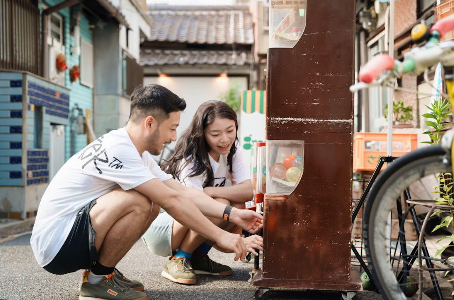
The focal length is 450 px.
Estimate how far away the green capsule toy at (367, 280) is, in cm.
308.2
